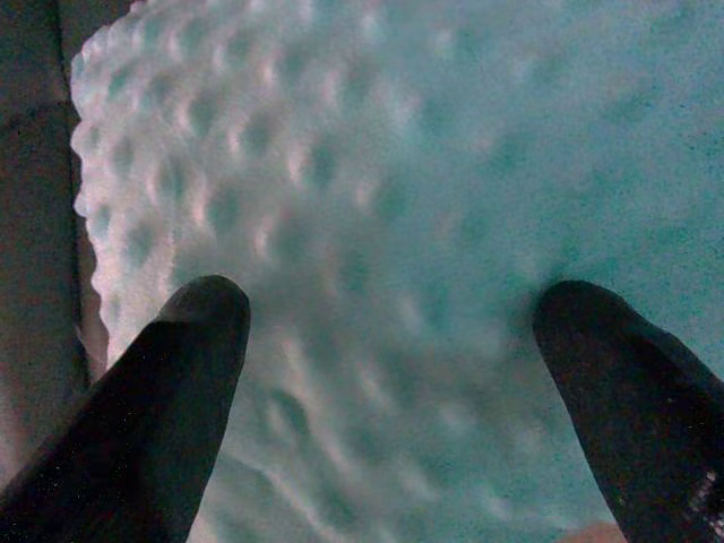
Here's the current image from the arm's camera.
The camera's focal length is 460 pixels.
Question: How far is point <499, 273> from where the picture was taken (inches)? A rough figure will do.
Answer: 4in

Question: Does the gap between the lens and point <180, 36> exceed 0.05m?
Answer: yes

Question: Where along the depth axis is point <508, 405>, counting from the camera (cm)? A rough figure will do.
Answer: 10cm

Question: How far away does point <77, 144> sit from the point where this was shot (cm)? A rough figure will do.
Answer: 14cm

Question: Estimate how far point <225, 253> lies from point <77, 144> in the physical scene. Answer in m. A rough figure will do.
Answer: 0.07m

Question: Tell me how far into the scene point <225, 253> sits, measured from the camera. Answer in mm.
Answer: 110mm

